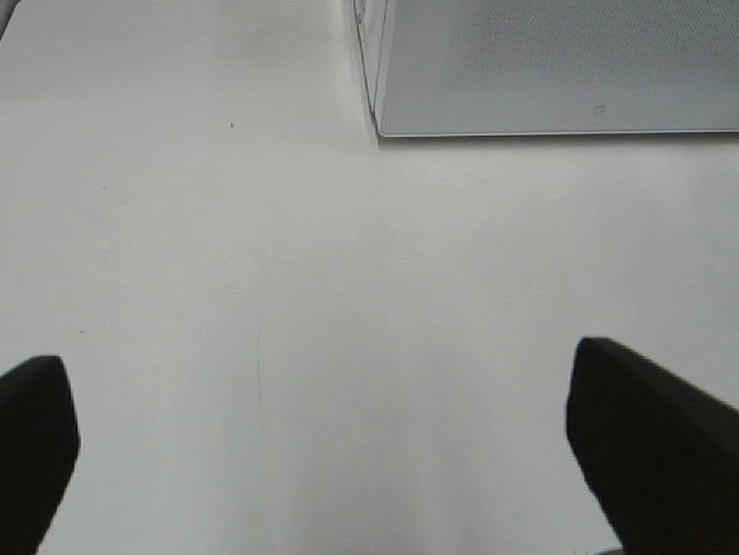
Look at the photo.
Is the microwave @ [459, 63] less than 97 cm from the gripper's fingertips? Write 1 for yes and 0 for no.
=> 1
